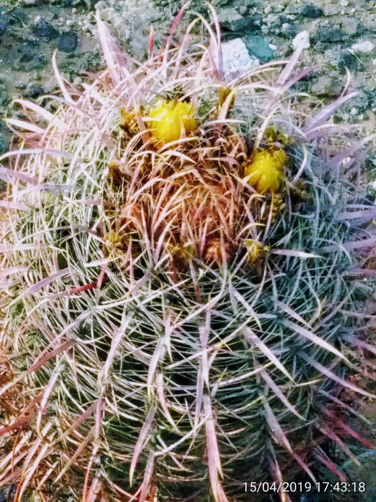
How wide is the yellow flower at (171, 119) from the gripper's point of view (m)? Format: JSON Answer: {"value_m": 0.038}
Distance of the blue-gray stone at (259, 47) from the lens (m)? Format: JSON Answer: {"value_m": 1.139}
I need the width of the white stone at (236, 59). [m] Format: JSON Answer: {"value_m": 0.055}
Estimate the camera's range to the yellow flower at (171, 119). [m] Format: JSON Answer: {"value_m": 0.659}
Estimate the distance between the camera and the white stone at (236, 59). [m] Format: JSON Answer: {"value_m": 1.084}
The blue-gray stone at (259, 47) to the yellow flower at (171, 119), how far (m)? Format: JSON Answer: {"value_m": 0.522}
